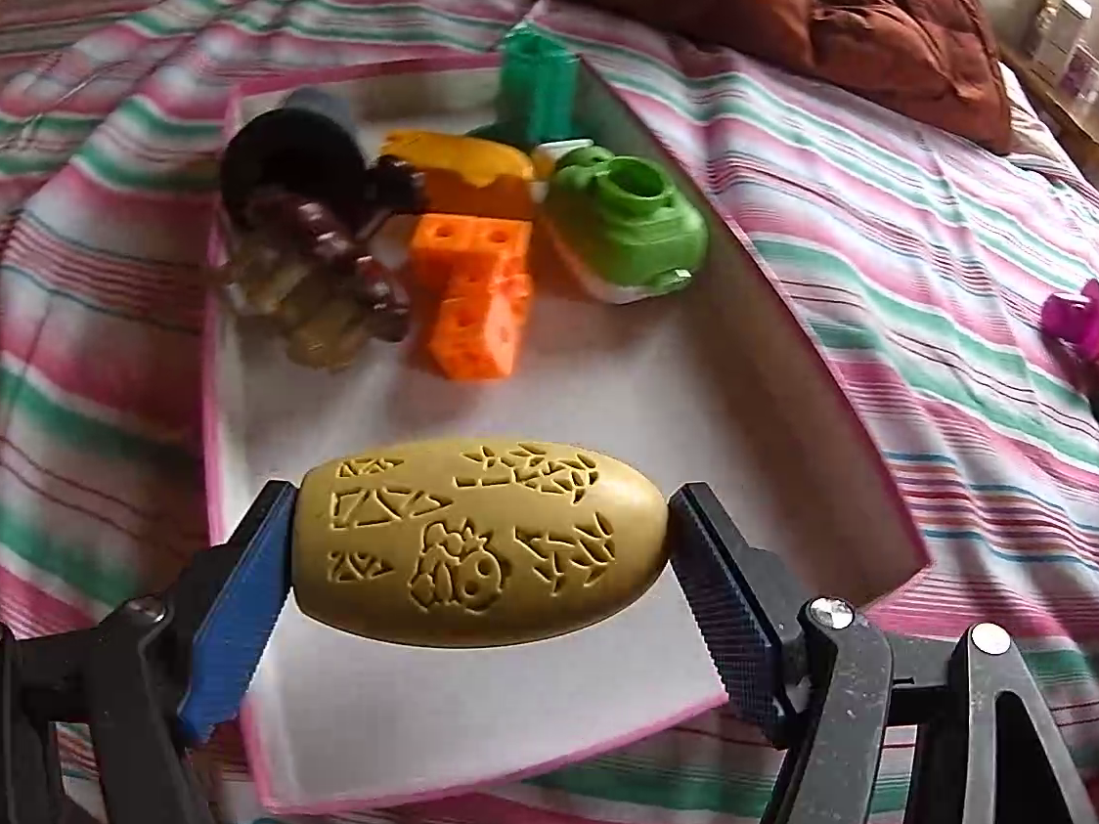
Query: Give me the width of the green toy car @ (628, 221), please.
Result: 4.9 cm.
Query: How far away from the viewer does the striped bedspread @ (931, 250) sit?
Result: 29.0 cm.
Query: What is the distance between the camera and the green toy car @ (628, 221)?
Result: 19.9 cm.
